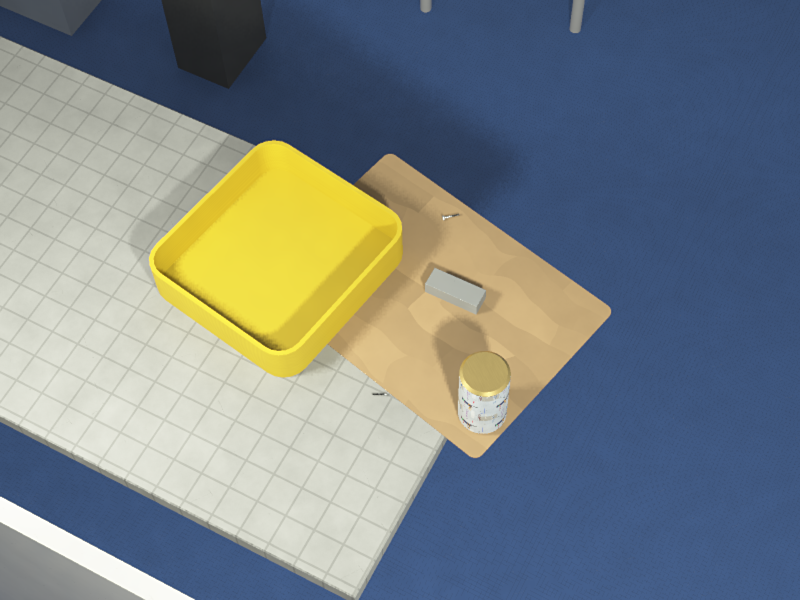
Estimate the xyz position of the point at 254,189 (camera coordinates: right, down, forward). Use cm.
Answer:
(-21.8, -16.5, 204.7)

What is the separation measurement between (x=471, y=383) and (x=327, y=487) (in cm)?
24.3

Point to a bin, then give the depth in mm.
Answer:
[277, 257], 1986 mm

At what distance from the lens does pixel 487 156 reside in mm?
3231

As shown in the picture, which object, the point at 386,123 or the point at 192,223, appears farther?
the point at 386,123

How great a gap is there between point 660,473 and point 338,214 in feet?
3.692

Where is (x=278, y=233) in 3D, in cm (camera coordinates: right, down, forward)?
(-17.8, -9.7, 200.7)

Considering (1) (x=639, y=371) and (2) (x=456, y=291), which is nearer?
(2) (x=456, y=291)

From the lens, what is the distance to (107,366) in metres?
1.906

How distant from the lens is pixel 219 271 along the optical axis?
197.6cm

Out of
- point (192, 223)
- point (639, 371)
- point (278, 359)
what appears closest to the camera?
point (278, 359)

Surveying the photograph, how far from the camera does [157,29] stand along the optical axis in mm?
3448

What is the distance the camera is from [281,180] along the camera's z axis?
205.4 centimetres

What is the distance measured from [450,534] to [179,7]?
53.48 inches

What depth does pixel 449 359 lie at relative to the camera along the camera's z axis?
6.234 feet

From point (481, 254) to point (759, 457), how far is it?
112.5cm

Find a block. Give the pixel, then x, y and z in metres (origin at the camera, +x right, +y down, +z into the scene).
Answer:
(455, 291), at (0.078, -0.012, 1.928)

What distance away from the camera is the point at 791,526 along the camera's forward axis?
2.758 meters

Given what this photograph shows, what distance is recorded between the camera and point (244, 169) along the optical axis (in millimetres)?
2006
